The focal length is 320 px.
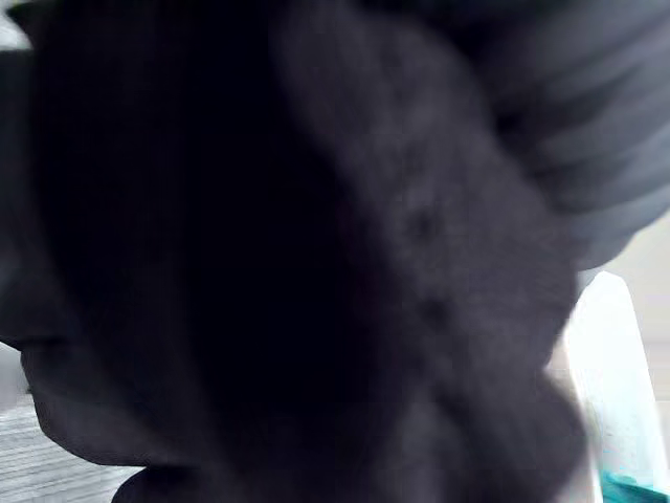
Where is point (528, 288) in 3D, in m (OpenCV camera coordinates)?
(0.038, 0.006, 0.066)

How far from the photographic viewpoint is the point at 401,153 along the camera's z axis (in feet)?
0.18

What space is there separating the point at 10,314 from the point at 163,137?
0.166 feet

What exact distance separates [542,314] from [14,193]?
0.359 ft

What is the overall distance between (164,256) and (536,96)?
0.07 m

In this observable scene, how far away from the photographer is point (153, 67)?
5.4cm

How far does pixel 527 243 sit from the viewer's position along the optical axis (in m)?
0.06

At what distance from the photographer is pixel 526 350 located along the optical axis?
0.07 metres

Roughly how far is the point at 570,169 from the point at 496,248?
1.9 cm

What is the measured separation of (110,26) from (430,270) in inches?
2.79

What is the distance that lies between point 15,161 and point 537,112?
9.6 cm

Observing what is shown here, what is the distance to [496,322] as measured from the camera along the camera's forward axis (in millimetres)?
65

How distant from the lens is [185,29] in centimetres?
5.0

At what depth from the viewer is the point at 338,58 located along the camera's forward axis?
49 millimetres

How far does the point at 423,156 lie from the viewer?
2.19 inches

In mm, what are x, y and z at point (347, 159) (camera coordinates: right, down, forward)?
(1, -18, 56)

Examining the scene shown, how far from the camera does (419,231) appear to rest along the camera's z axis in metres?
0.06

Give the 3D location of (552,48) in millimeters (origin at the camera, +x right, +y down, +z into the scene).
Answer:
(31, -32, 47)
